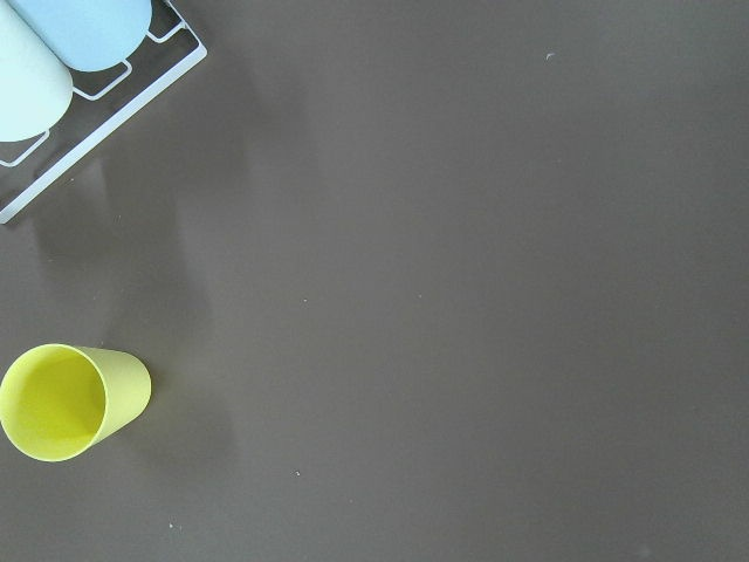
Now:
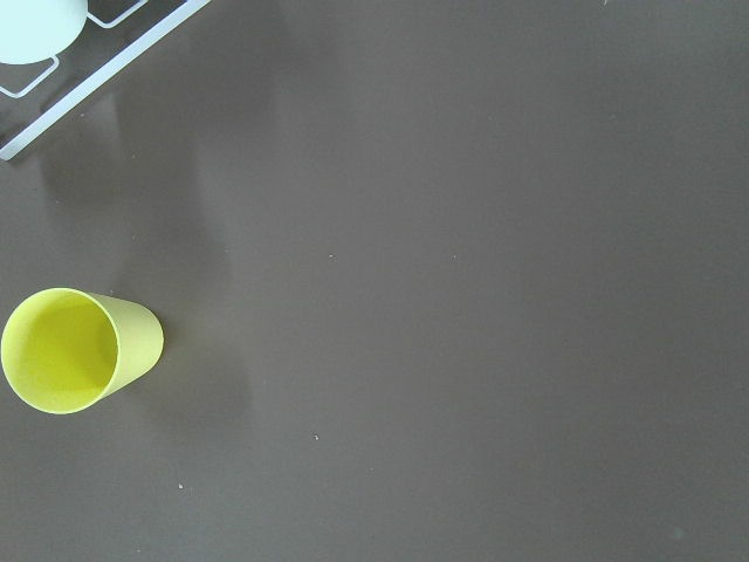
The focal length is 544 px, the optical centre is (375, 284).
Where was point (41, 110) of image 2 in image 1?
[34, 176]
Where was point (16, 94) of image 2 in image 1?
[11, 163]
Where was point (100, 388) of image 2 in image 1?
[91, 435]
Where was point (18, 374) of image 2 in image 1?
[14, 425]
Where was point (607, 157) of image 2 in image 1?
[557, 199]
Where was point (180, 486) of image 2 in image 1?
[171, 525]
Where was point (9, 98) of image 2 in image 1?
[5, 168]
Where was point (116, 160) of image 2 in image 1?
[104, 220]
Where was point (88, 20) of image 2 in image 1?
[74, 94]
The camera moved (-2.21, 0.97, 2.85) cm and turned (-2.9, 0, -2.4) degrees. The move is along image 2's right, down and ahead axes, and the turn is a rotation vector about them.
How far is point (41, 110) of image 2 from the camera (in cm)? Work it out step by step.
Same point in image 1: (34, 176)
Lens distortion: small
Corrected for the turn = (34, 176) rotated by (2.9, 0, 2.4) degrees = (35, 133)
Shift in y = 133 - 110 = 23 px
Pixels from centre = 133 - 284 = -151 px
Depth = (focal length · move down - pixels from centre · move ahead) / shift = (544 · 0.97 - (-151) · 2.85) / 23 = (527.68 - (-430.35)) / 23 = 958.03 / 23 = 41.7 cm
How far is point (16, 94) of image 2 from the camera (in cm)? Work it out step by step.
Same point in image 1: (11, 163)
Lens distortion: small
Corrected for the turn = (11, 163) rotated by (2.9, 0, 2.4) degrees = (12, 118)
Shift in y = 118 - 94 = 24 px
Pixels from centre = 118 - 284 = -166 px
Depth = (focal length · move down - pixels from centre · move ahead) / shift = (544 · 0.97 - (-166) · 2.85) / 24 = (527.68 - (-473.1)) / 24 = 1000.78 / 24 = 41.7 cm
